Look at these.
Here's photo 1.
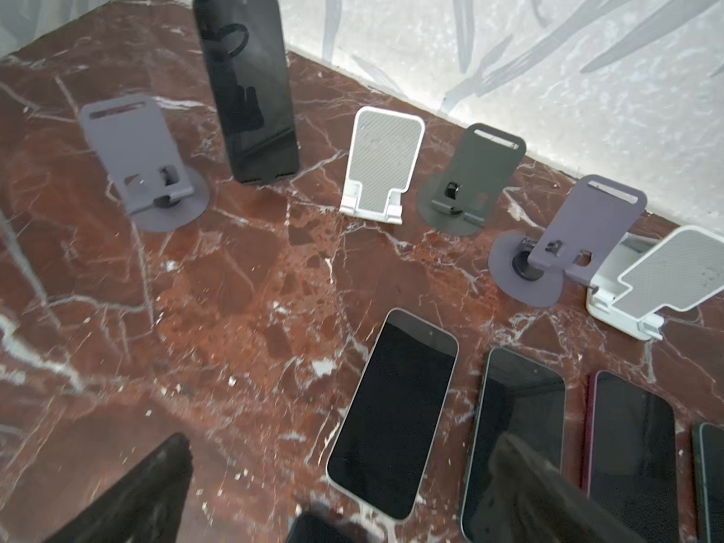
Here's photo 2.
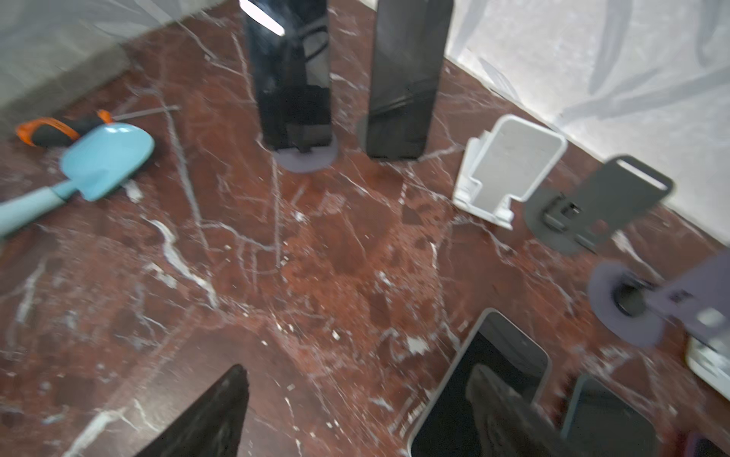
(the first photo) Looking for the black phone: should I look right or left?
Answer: right
